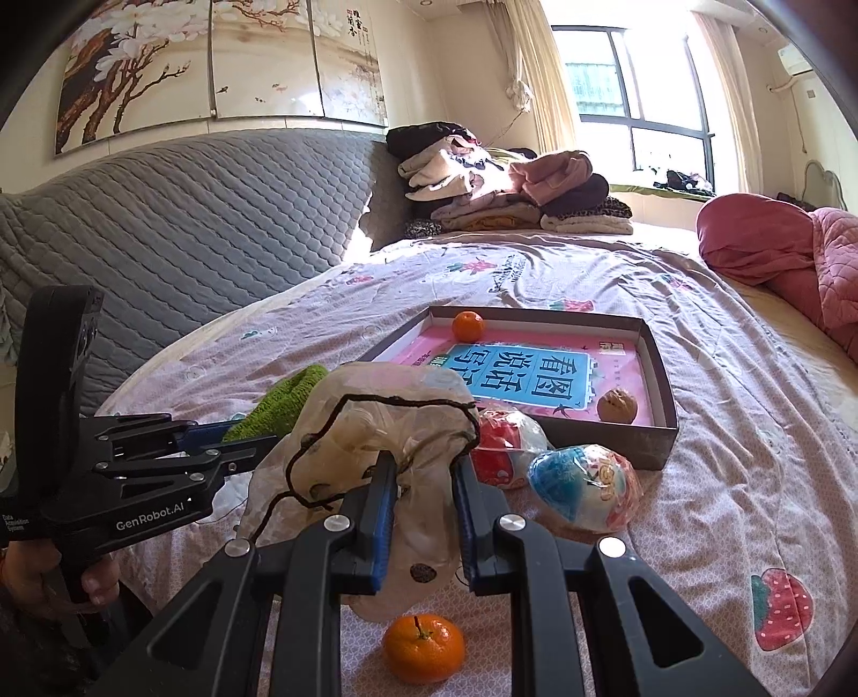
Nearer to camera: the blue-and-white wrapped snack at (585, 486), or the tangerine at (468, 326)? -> Closer: the blue-and-white wrapped snack
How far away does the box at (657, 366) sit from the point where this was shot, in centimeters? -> Its depth is about 26.4 cm.
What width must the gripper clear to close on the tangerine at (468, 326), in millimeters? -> Somewhere near 42 mm.
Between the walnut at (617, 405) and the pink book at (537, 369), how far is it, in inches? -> Somewhere around 4.8 in.
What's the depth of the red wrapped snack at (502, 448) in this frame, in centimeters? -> It's 17.7 cm away.
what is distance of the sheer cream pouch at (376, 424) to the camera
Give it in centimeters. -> Around 10.6 cm.
